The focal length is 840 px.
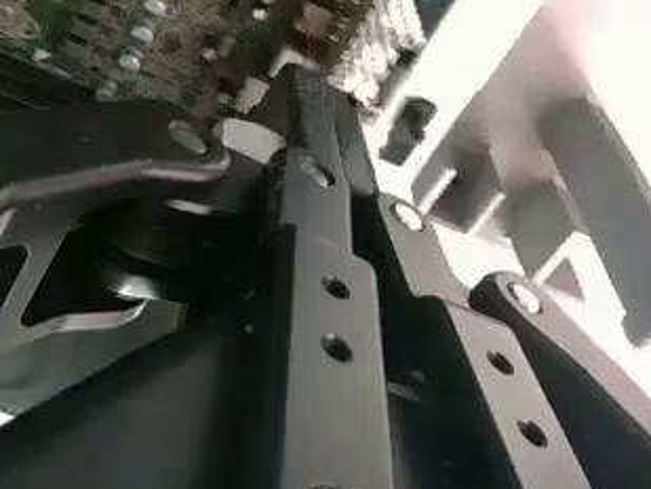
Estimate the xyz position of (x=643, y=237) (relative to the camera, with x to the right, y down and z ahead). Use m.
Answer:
(0.116, -0.003, 0.319)

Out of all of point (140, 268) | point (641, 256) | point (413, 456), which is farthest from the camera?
point (641, 256)

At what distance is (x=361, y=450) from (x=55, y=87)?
324mm

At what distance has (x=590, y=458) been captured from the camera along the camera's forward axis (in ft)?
0.362

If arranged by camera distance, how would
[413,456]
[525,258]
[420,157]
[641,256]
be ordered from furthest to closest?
1. [525,258]
2. [641,256]
3. [420,157]
4. [413,456]

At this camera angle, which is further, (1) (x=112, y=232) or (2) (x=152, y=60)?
(2) (x=152, y=60)

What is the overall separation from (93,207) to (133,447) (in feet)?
0.124

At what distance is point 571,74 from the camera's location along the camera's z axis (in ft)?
1.254

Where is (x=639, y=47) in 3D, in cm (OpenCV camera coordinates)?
(13.9, -8.8, 37.5)

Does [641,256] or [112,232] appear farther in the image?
[641,256]

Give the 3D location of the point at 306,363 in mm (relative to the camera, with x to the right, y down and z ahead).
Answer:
(-2, 11, 83)

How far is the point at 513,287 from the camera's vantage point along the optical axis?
0.129m

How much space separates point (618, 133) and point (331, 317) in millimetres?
315

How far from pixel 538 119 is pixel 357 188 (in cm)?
28.2

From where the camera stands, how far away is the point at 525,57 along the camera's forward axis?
377 mm

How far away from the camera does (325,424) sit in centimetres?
7.7

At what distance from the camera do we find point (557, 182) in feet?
1.365

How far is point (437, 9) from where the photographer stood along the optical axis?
197 mm

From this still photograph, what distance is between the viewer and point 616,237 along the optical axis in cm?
33.3

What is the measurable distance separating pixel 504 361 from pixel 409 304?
15 mm

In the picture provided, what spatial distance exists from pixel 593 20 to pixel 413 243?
279mm

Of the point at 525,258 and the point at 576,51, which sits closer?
the point at 576,51

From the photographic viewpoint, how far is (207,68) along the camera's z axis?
14.14 inches
